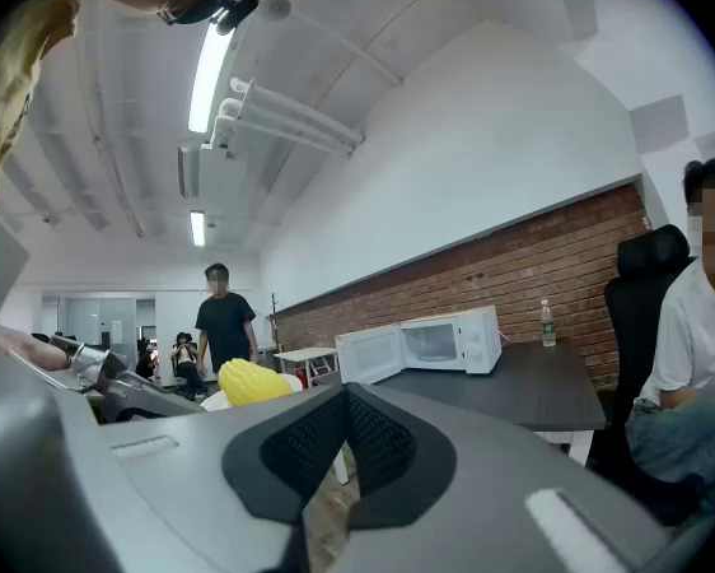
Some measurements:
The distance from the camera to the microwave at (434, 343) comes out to 1.1m.
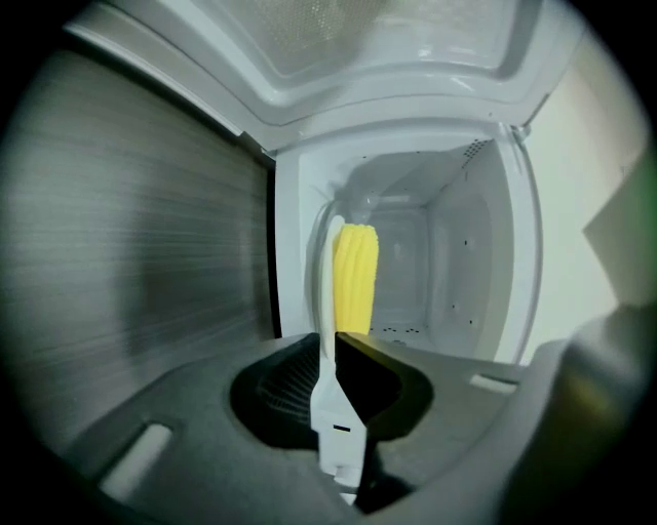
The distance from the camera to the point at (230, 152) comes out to 0.1m.
